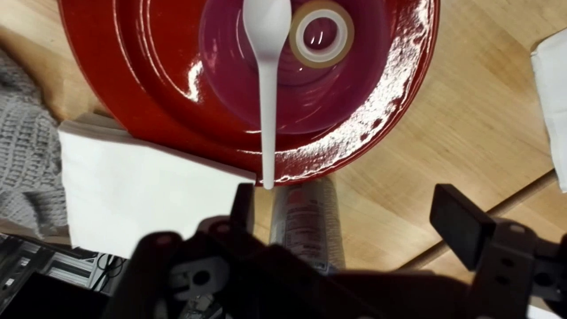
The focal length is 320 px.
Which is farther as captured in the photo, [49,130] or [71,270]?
[71,270]

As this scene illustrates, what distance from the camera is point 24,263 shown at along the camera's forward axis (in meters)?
1.672

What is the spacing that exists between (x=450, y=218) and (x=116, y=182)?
27.1 cm

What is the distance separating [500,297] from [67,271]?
7.541 ft

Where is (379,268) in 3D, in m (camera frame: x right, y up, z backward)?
(0.121, -0.138, -0.410)

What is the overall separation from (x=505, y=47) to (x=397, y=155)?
117mm

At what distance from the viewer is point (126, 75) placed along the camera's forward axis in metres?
0.254

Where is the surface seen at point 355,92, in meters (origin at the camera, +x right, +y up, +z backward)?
(0.056, 0.053, -0.256)

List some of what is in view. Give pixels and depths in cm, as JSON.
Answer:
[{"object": "white spoon", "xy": [268, 84], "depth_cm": 22.7}, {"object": "tape", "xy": [320, 56], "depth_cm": 23.6}]

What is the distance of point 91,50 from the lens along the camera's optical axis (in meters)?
0.240

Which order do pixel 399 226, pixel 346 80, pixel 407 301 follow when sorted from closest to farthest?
1. pixel 407 301
2. pixel 346 80
3. pixel 399 226

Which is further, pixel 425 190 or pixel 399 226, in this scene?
pixel 399 226

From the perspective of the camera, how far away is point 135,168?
28.5 centimetres

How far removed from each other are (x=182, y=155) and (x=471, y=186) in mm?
279

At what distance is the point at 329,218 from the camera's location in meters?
0.277

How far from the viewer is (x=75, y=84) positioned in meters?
0.281

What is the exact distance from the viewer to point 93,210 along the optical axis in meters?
0.316

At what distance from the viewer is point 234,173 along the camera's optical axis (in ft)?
0.936
